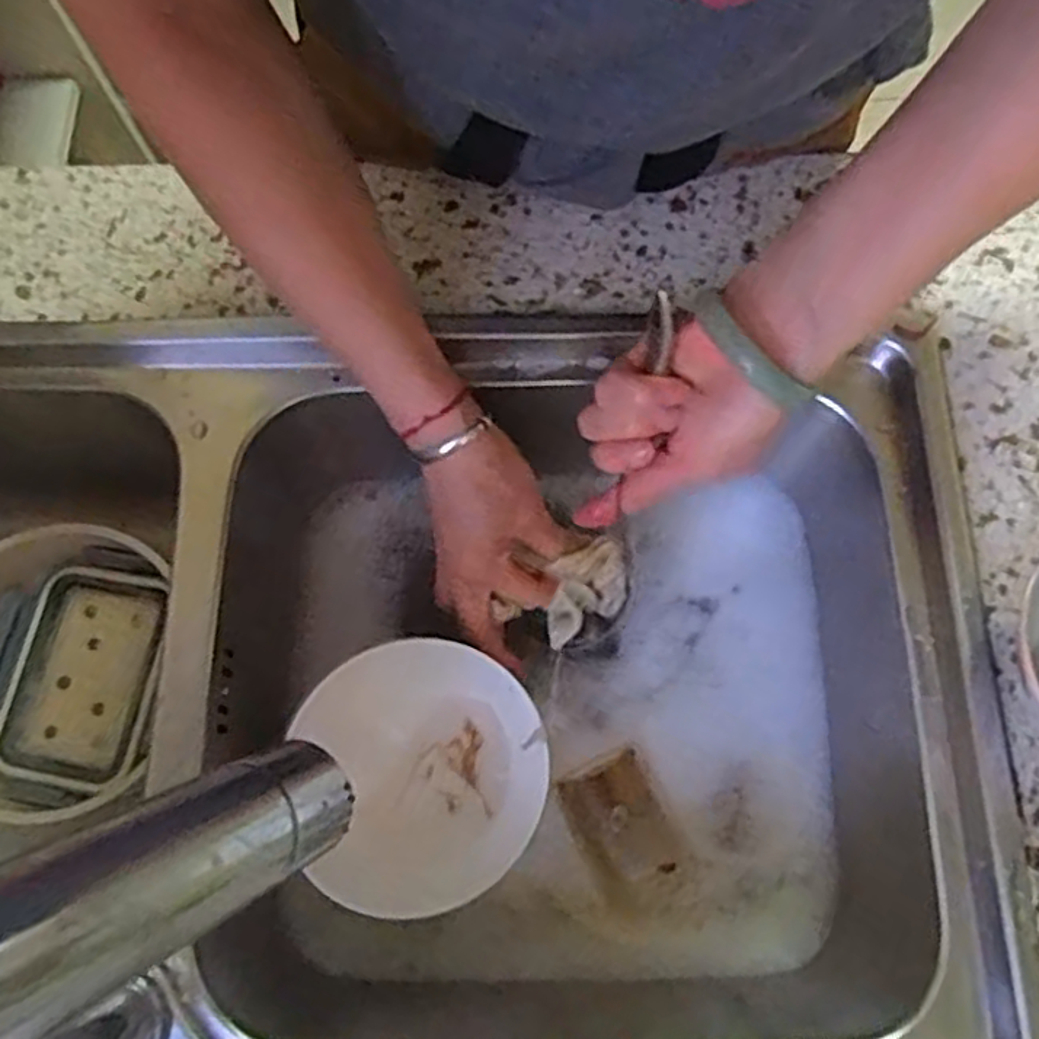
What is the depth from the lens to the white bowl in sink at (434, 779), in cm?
51.9
